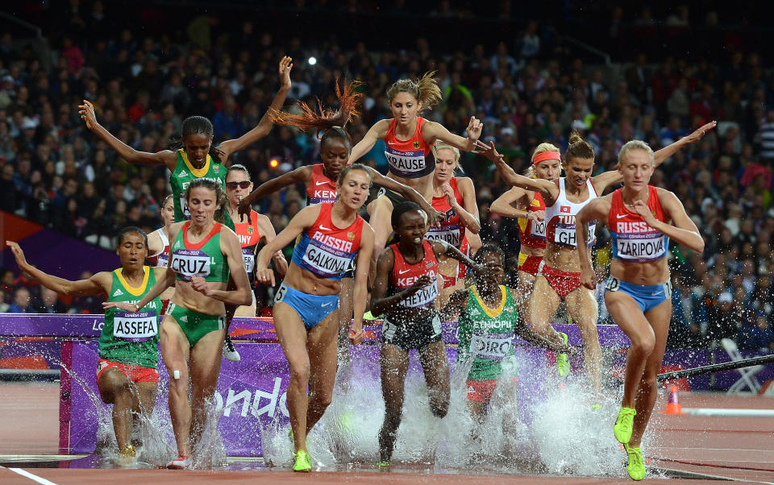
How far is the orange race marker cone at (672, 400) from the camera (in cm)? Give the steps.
Opposite edges: (674, 385), (672, 414)
Actual size ≈ 38.1 cm
Size in the image = √((674 - 672)² + (414 - 385)²) = 29 px
Focal length ≈ 2000 px
Distance from the camera = focal length · actual size / size in the image = 2000 · 38.1 / 29 = 2627.6 cm
